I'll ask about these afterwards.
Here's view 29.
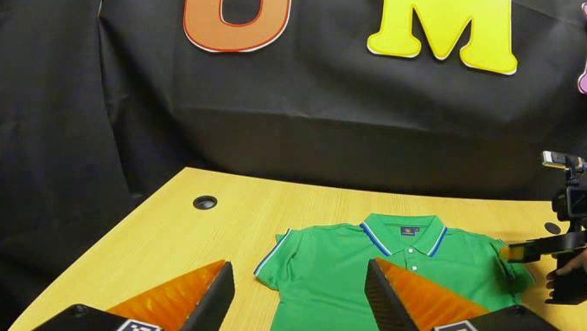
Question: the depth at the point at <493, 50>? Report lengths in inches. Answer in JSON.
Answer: {"answer_in": 17.1}

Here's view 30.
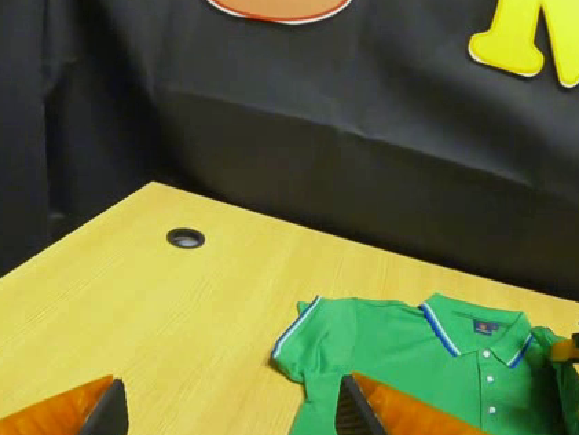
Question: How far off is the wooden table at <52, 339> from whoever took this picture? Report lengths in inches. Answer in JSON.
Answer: {"answer_in": 14.2}

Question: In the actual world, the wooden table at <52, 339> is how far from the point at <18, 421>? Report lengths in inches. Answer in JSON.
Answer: {"answer_in": 12.2}

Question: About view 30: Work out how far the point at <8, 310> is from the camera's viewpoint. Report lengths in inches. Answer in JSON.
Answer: {"answer_in": 14.7}

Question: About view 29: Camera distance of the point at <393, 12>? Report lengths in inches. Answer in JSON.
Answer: {"answer_in": 18.3}

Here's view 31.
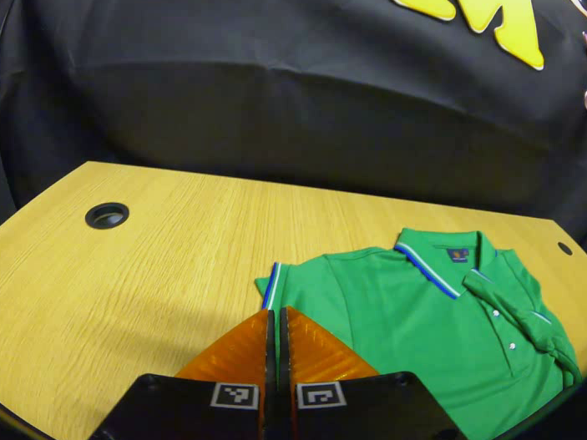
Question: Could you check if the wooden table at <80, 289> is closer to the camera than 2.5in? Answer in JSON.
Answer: {"answer": false}

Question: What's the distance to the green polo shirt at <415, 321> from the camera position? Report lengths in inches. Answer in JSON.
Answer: {"answer_in": 7.7}

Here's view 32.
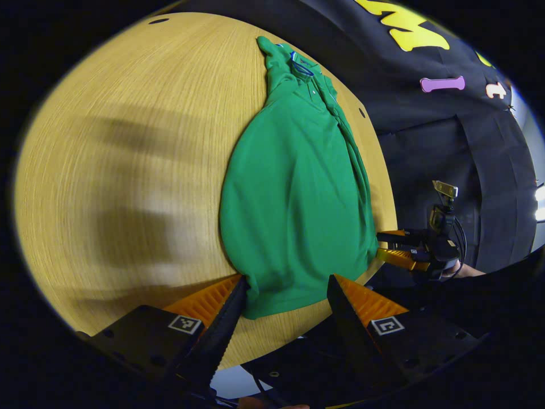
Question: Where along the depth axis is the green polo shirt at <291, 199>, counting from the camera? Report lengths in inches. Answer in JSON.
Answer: {"answer_in": 7.6}

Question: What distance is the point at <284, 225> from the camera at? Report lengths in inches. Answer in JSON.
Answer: {"answer_in": 7.1}

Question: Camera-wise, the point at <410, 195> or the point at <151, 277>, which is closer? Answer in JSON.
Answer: {"answer": "point at <151, 277>"}

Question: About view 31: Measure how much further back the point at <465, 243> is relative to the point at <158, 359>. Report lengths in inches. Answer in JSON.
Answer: {"answer_in": 7.1}

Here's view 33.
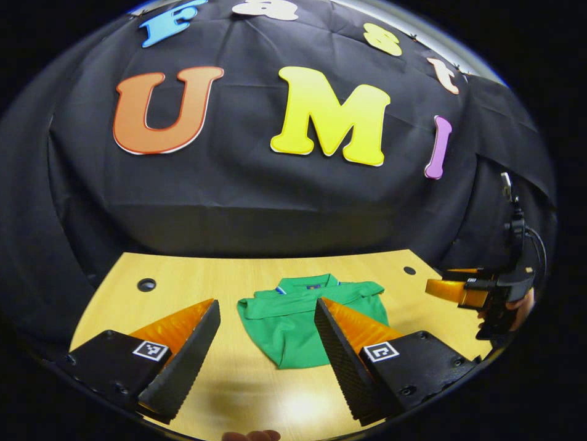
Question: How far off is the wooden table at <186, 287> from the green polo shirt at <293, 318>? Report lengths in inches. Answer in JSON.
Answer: {"answer_in": 10.8}

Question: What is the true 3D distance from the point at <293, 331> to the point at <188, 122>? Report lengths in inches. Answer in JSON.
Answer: {"answer_in": 24.0}

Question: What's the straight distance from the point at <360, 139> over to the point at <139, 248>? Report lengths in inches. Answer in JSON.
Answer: {"answer_in": 30.0}

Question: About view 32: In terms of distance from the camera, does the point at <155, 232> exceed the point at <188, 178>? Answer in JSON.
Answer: {"answer": false}

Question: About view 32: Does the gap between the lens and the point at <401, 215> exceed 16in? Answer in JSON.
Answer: {"answer": true}

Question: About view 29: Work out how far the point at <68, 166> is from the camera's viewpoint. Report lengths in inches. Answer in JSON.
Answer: {"answer_in": 22.3}

